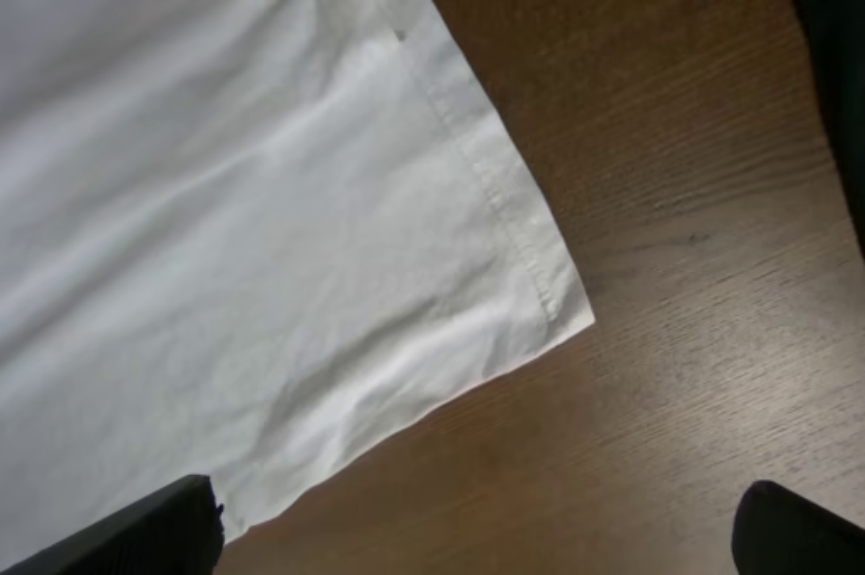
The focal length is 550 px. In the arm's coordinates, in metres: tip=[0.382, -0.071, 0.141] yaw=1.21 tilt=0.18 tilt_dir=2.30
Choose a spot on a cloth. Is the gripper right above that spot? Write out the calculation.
Cloth: pixel (252, 256)
Where the gripper would land: (449, 292)
Gap right in the picture ≈ -0.082 m
Gap up in the picture ≈ 0.017 m
Picture right, in the arm's axes = (cos(yaw), sin(yaw)) = (cos(1.21), sin(1.21)) = (0.353, 0.936)
Picture up, in the arm's axes = (-sin(yaw), cos(yaw)) = (-0.936, 0.353)
Move = gap right × picture right + gap up × picture up = -0.082 × (0.353, 0.936) + 0.017 × (-0.936, 0.353) = (-0.045, -0.071) m
Goal = tip + move = (0.382, -0.071) + (-0.045, -0.071) = (0.337, -0.142) m
Length of the move = √((-0.045)² + (-0.071)²) = 0.084 m
Lined up (within 0.02 m)? 0.084 ≥ 0.02, so no
